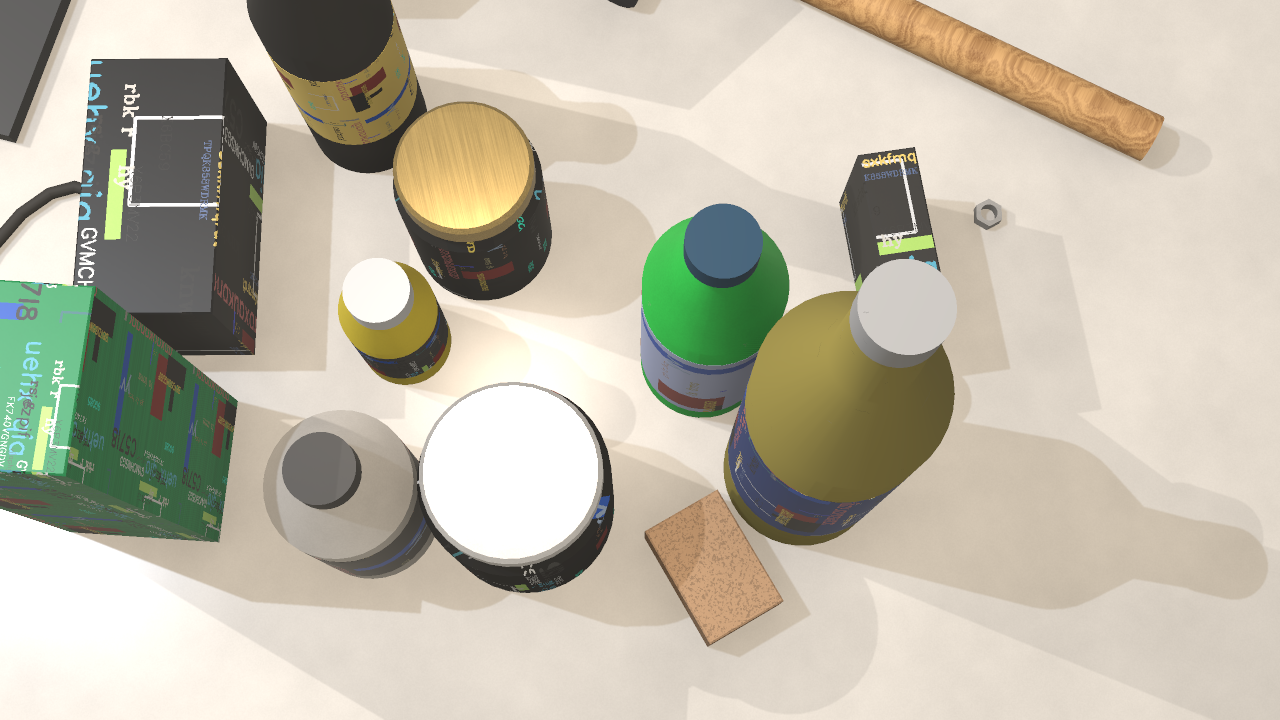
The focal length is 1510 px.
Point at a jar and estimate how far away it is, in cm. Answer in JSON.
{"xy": [517, 486], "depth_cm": 63.1}
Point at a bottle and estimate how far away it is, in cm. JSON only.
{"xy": [843, 404], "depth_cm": 51.9}
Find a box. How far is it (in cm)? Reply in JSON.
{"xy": [174, 199], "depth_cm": 69.4}
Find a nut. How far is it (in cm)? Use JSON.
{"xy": [991, 207], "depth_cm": 77.5}
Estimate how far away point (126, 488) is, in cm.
60.1
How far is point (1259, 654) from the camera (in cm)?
72.7
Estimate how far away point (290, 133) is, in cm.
78.7
